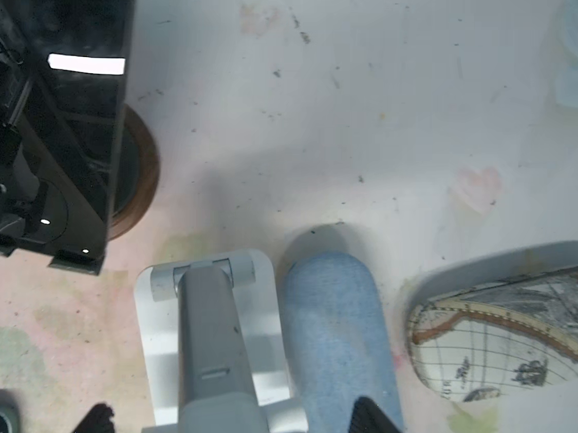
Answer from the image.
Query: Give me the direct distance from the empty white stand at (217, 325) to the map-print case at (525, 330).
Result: 8.5 in.
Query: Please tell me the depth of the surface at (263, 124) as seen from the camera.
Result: 9.5 in.
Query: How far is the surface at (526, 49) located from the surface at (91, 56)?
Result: 12.2 in.
